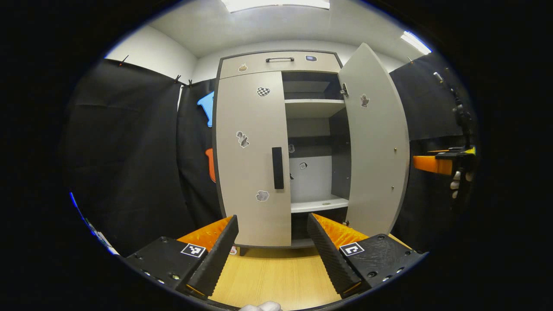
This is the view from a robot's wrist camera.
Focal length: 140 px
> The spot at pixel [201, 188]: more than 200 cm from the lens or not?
No.
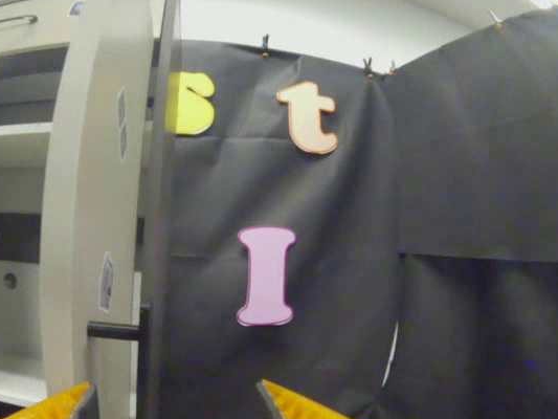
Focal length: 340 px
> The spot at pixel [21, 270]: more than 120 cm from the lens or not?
No.
